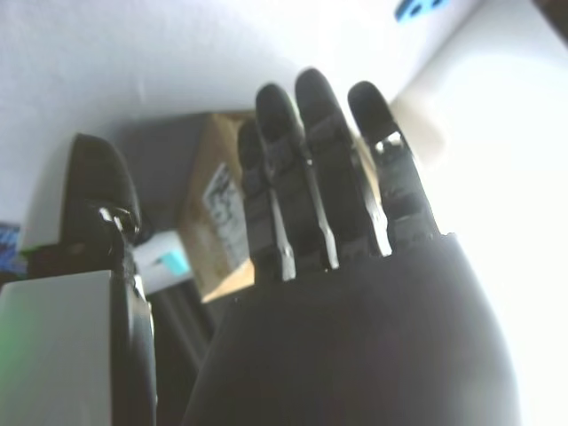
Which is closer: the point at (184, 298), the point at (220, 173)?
The point at (220, 173).
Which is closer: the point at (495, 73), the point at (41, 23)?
The point at (41, 23).
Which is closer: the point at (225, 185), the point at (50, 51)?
The point at (50, 51).
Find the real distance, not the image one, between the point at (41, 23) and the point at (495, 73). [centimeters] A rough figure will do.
~40 cm.
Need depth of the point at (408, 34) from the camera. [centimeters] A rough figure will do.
~29 cm.
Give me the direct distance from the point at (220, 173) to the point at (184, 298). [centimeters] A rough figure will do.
~75 cm.
